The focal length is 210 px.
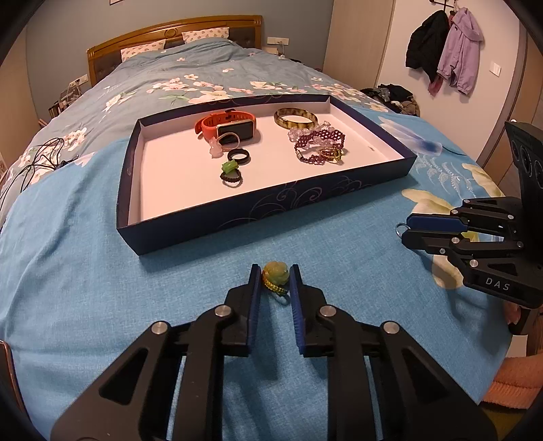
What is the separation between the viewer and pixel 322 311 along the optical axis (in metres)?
0.08

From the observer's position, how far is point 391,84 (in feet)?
4.21

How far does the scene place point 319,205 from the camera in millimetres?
174

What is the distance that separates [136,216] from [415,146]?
40.5cm

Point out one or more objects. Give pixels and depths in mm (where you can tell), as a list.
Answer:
- jade flower ring (276, 271)
- wooden headboard (170, 34)
- mottled bangle (295, 118)
- green-stone ring (230, 173)
- silver ring (399, 228)
- dark blue tray (272, 204): 150 mm

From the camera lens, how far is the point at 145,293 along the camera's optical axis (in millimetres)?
111

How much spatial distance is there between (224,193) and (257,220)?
4.0cm

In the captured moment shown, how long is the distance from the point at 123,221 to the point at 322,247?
142 millimetres

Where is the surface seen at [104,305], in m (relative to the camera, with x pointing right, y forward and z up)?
(-0.116, 0.098, -0.059)

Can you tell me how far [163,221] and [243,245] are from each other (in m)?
0.06

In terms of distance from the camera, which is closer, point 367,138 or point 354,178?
point 354,178

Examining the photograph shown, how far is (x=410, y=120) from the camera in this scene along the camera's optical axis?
0.39m

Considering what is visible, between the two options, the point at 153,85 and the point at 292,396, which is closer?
the point at 292,396

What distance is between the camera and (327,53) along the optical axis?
1.91 meters

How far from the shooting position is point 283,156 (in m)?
0.21

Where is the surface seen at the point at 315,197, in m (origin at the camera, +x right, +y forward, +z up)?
(0.033, 0.167, 0.017)

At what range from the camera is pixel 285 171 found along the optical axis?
19.8cm

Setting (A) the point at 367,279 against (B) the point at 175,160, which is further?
(B) the point at 175,160
